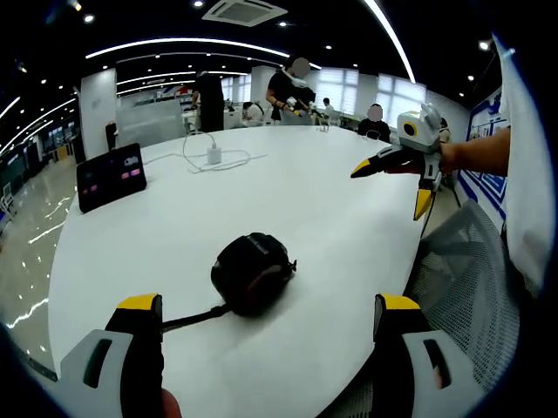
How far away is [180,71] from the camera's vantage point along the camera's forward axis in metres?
4.172

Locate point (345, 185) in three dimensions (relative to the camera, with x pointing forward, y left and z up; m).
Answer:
(0.514, -0.213, 0.074)

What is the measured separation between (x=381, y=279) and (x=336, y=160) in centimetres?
58.1

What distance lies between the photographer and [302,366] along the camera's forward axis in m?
0.143

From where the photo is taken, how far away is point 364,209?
408 mm

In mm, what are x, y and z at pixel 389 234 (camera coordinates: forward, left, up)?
(330, -242, -50)

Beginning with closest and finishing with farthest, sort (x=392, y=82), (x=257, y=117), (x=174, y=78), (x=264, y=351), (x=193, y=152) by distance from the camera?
(x=264, y=351)
(x=193, y=152)
(x=257, y=117)
(x=392, y=82)
(x=174, y=78)

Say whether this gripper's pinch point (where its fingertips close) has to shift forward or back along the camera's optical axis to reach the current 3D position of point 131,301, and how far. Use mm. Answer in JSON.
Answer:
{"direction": "back", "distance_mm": 46}

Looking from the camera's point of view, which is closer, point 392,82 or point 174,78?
point 392,82

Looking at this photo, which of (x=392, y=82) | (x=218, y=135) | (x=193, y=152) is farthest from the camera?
(x=392, y=82)

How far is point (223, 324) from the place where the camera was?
178mm

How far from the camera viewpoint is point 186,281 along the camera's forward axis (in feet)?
0.728

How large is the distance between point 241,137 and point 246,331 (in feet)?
3.165

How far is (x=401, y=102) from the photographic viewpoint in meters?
3.461

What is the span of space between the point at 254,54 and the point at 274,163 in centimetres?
567.9

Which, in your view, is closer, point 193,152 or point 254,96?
point 193,152

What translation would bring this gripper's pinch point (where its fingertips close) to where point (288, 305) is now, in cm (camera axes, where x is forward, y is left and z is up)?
(9.3, -1.5, -5.9)

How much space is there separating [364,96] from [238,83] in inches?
173.10

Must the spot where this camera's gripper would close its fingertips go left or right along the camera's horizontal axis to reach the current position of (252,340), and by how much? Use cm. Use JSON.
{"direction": "left", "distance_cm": 2.7}

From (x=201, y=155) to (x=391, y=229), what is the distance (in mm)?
675

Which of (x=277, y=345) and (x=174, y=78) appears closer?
(x=277, y=345)

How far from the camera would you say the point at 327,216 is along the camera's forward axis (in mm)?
374

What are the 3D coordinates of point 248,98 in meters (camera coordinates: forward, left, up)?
(5.778, 0.891, 4.076)

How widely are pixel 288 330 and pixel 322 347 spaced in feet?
0.148

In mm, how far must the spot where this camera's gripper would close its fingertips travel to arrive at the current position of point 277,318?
103

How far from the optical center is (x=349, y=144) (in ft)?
3.434

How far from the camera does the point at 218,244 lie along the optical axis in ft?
0.944
